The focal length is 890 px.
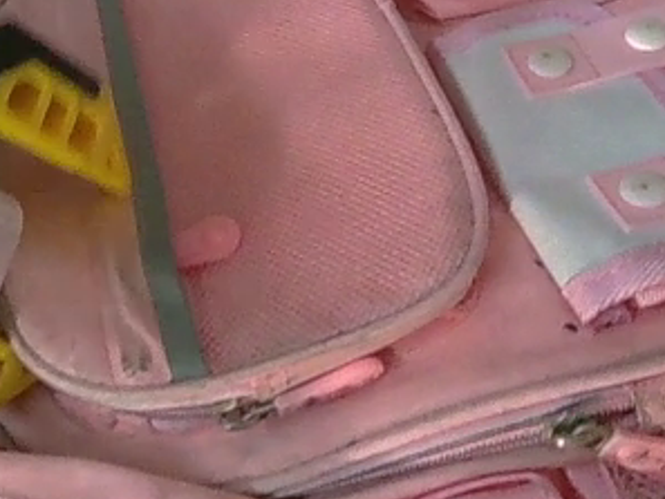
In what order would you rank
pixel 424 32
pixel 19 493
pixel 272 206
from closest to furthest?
pixel 19 493 → pixel 272 206 → pixel 424 32

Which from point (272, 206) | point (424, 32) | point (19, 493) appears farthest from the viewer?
point (424, 32)

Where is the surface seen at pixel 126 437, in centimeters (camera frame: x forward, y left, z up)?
(23.4, 5.6, -5.1)

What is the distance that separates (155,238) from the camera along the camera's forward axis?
25.1cm

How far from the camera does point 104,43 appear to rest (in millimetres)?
307

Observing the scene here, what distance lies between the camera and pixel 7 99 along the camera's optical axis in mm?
227

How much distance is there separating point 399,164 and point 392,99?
0.027 metres

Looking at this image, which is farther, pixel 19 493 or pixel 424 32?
pixel 424 32

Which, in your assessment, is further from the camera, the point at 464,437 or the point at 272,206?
the point at 272,206

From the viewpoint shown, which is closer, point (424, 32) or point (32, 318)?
point (32, 318)

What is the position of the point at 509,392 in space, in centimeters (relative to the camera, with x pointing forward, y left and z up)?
(21.8, -4.2, -3.5)

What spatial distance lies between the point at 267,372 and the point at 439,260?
54 millimetres

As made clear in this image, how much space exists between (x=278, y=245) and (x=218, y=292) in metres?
0.022

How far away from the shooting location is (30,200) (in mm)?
262

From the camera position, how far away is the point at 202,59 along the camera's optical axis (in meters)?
0.300

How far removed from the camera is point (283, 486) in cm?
22.3

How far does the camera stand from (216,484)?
224 millimetres

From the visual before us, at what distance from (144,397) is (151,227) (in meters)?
0.053

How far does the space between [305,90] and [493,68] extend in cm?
6.1

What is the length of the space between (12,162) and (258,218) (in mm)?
83

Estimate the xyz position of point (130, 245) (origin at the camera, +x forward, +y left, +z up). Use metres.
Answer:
(0.249, 0.058, 0.001)

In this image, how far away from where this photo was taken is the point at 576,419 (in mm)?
219

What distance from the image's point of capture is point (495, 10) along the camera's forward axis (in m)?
0.316
